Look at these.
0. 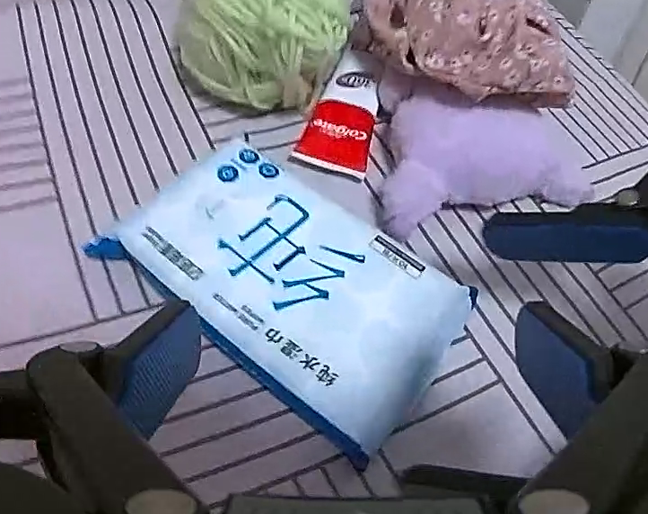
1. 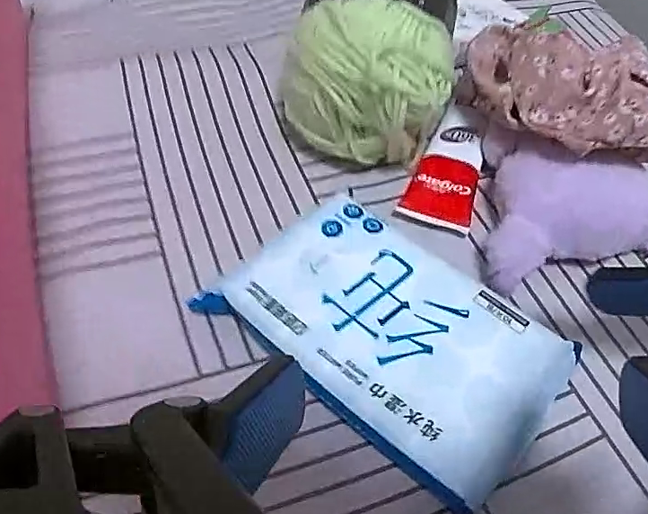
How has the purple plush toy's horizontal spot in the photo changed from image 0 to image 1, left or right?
right

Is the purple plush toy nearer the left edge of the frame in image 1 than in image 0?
no

